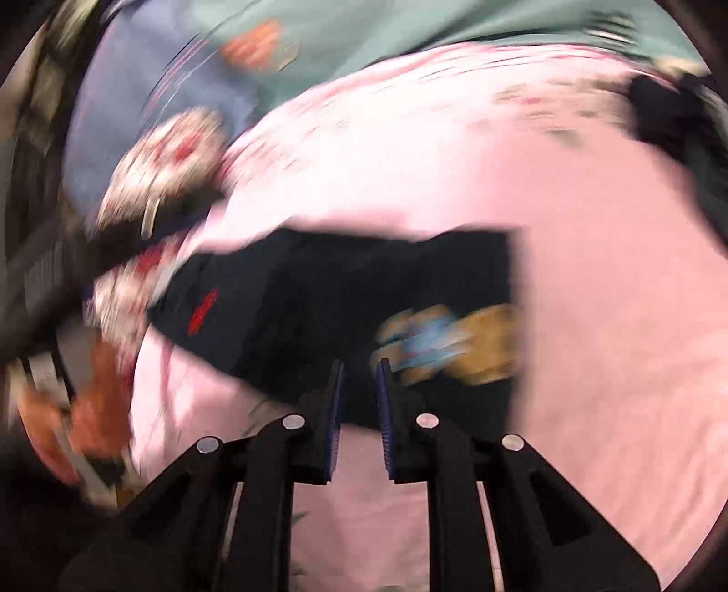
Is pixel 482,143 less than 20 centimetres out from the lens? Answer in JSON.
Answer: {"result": false}
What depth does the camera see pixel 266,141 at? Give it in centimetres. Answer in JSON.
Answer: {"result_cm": 54.4}
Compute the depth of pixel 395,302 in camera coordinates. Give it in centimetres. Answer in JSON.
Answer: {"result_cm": 19.9}
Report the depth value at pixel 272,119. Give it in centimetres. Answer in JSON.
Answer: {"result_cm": 53.9}
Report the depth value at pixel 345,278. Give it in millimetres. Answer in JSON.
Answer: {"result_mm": 229}
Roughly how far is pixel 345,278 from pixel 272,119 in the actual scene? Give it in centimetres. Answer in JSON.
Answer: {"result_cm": 54.4}
